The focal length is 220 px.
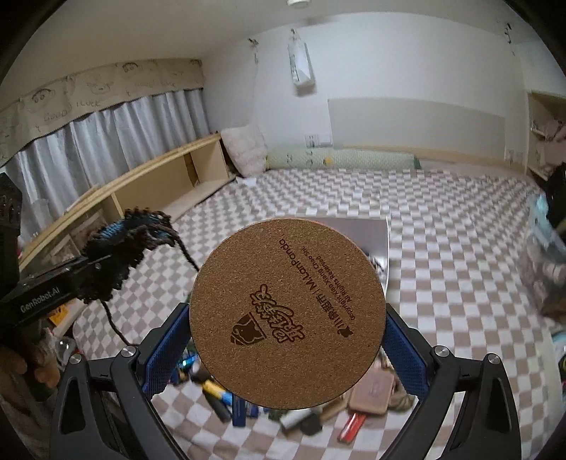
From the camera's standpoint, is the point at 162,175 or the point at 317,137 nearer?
the point at 162,175

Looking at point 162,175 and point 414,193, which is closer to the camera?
point 414,193

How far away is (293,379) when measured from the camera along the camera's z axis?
0.085m

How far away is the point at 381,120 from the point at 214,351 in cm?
133.9

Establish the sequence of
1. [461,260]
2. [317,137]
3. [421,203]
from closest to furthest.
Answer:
[461,260] → [421,203] → [317,137]

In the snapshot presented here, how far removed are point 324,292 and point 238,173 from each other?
1.319 meters

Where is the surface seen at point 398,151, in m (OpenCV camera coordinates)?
(0.670, -0.543, 1.081)

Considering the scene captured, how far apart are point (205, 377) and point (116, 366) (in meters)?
0.343

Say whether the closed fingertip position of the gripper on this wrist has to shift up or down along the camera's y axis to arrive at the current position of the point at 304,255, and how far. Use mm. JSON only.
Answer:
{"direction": "up", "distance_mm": 31}

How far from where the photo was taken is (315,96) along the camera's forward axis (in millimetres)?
1079

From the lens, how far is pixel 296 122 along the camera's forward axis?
1.225 m

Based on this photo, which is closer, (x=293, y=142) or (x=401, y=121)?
(x=401, y=121)

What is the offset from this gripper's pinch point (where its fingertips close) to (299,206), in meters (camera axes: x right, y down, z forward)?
(0.054, -0.182, 0.734)

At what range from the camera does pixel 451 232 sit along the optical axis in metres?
0.545

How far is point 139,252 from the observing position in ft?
0.484

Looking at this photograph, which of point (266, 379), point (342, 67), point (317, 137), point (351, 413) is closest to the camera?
point (266, 379)

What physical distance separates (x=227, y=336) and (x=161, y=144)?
135.4cm

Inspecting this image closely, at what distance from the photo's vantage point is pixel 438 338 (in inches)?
12.21

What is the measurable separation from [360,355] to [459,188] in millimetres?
1062

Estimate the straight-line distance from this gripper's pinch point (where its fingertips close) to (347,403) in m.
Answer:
0.258

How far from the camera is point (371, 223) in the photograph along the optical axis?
0.503 meters

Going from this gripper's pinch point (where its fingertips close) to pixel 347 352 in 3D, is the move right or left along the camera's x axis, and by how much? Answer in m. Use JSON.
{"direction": "right", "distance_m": 0.027}

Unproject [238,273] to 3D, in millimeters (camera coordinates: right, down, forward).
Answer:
(-22, 14, 100)

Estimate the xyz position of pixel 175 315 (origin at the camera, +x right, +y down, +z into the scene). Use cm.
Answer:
(-5.3, 3.5, 9.2)

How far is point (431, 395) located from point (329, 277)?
2.65 inches

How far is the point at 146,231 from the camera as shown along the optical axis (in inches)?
5.31

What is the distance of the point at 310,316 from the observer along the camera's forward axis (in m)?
0.093
